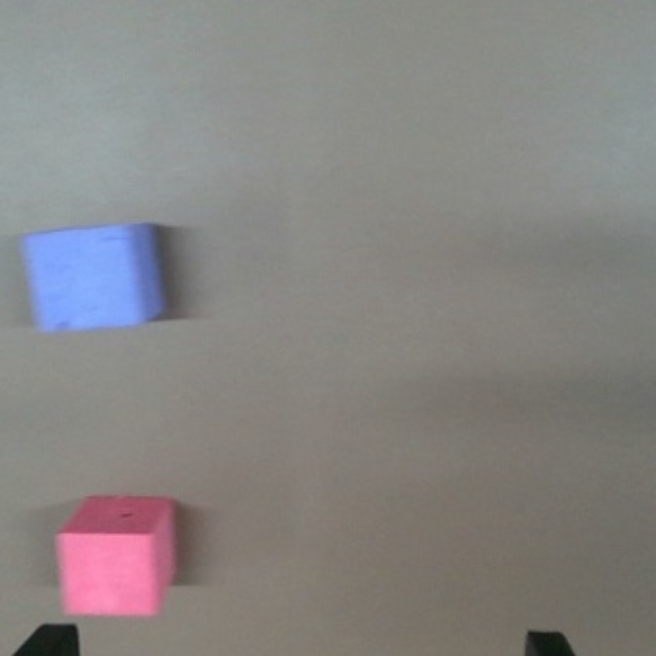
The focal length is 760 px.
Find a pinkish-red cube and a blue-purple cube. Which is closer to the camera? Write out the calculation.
Pinkish-red cube: at (117, 546), depth ≈ 48.6 cm
Blue-purple cube: at (96, 277), depth ≈ 44.1 cm
Compare the depths: 44.1 < 48.6
Closer: blue-purple cube
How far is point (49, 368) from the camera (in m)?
0.516
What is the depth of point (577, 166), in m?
0.489
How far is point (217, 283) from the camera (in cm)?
50.3
